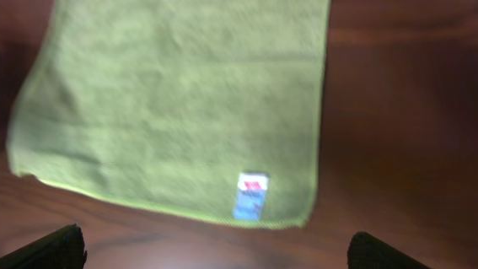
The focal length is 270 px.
tool-frame up/down offset to the lime-green cloth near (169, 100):
Up by 7 mm.
gripper lateral delta to the lime-green cloth:
Left by 44 mm.
the tag lateral position vs fingertips:
Right by 27 mm.
the tag z-depth:
217 mm.
